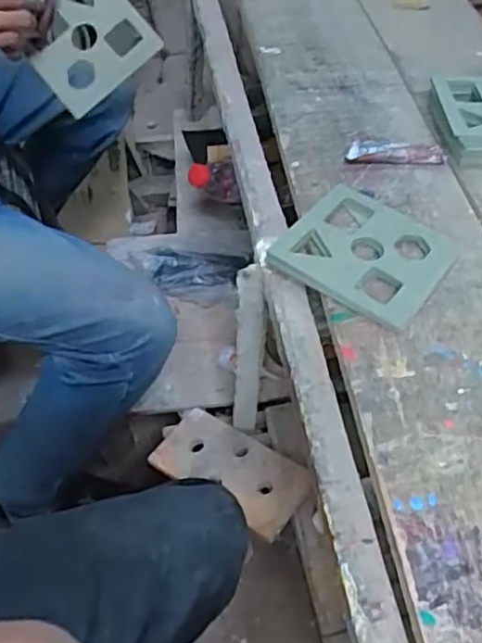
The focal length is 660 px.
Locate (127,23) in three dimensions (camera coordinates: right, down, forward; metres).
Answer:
(-0.120, -0.314, 0.674)

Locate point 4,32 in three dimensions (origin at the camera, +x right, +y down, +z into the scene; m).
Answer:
(-0.226, -0.275, 0.618)

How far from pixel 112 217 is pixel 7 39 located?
2.611 ft

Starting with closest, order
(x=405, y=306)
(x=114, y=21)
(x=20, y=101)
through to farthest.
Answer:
(x=405, y=306), (x=114, y=21), (x=20, y=101)

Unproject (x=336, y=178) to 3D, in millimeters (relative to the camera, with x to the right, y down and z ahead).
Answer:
(101, -150, 675)

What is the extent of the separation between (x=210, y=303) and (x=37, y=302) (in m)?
0.340

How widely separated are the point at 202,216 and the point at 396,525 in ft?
2.441

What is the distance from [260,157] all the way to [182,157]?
0.539 m

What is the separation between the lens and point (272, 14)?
2.951 ft

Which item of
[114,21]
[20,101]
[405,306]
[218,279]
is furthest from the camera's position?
[218,279]

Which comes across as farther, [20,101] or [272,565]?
[272,565]

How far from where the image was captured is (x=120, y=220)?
4.679 feet

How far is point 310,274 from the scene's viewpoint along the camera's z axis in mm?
572

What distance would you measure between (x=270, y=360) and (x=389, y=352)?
417mm

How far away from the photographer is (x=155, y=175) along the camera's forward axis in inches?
61.38

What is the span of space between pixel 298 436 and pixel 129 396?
0.709 feet

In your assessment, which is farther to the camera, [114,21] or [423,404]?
[114,21]

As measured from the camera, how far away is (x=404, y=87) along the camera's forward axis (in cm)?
78.9

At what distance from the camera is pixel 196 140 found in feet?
3.423

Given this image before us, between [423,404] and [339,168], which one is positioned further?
[339,168]

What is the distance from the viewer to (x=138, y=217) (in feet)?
4.966

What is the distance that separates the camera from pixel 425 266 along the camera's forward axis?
0.585 metres

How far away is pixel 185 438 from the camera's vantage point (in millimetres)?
854
